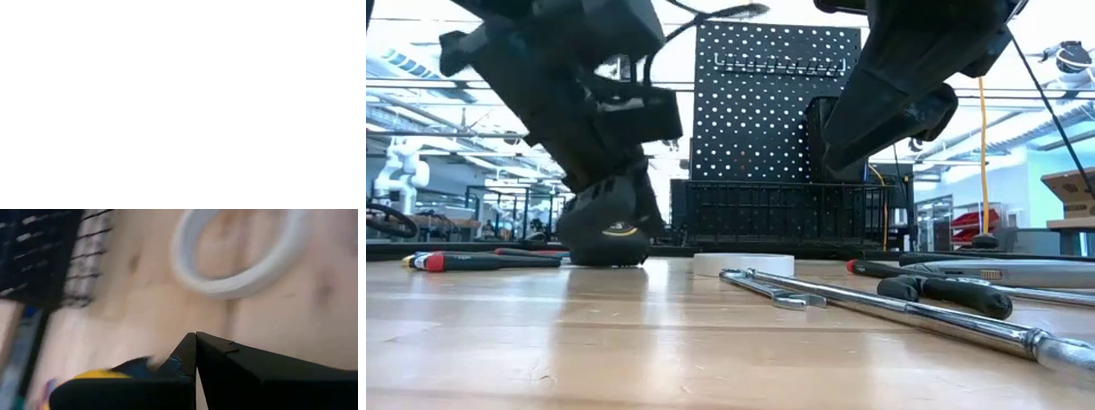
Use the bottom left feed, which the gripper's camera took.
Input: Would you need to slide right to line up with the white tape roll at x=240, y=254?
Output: yes
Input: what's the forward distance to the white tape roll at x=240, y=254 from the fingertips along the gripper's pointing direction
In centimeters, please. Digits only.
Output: 5.3
